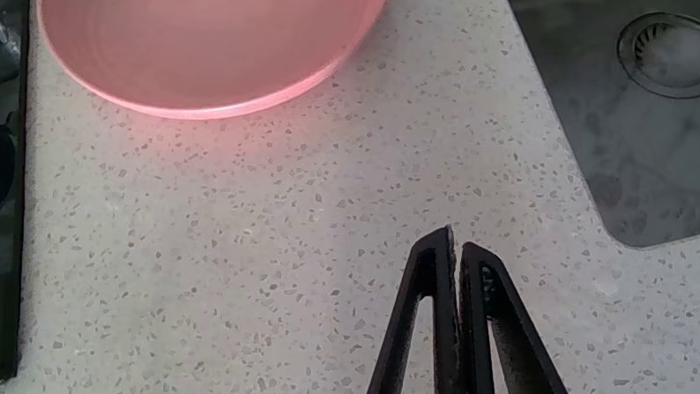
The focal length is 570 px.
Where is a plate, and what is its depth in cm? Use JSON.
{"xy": [209, 21], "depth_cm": 34.6}
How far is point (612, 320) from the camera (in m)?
0.27
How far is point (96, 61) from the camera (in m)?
0.31
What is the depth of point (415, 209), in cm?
28.8
